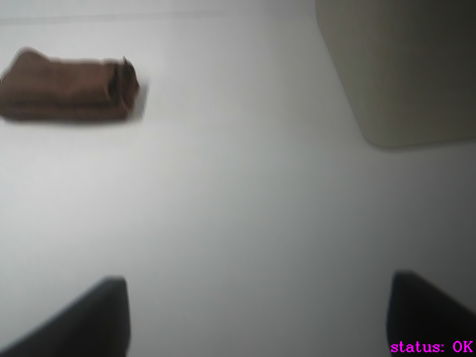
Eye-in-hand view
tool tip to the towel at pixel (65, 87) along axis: 40 cm.
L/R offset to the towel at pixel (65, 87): Left 20 cm.
